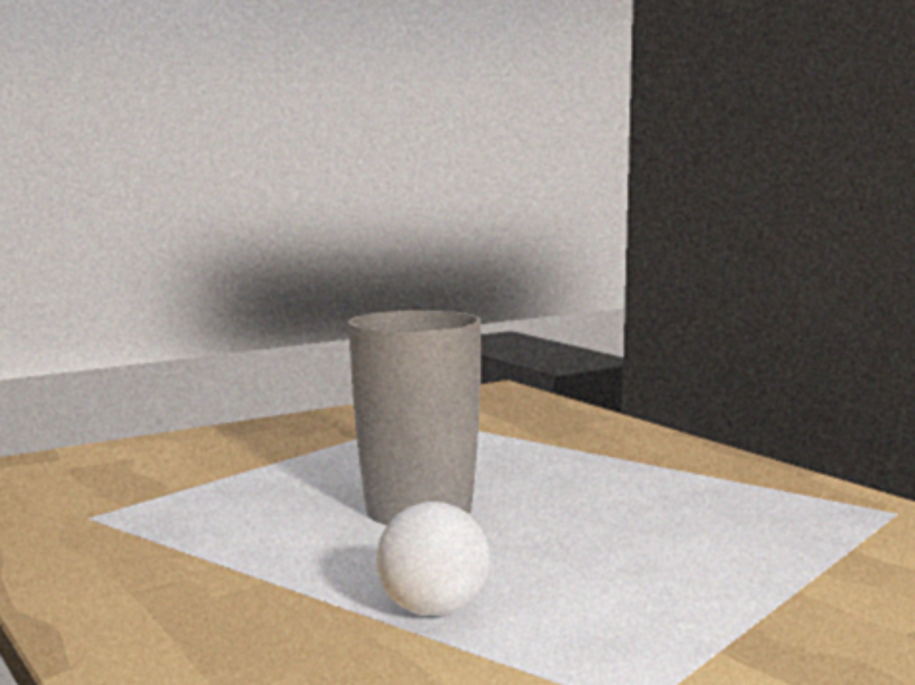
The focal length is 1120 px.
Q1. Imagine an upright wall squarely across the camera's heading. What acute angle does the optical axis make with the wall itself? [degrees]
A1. 80

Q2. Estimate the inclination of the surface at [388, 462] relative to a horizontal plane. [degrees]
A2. 86

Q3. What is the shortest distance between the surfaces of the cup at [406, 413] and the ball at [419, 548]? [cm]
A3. 10.9

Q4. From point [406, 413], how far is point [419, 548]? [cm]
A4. 17.2

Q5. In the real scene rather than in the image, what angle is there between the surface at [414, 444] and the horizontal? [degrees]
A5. 87

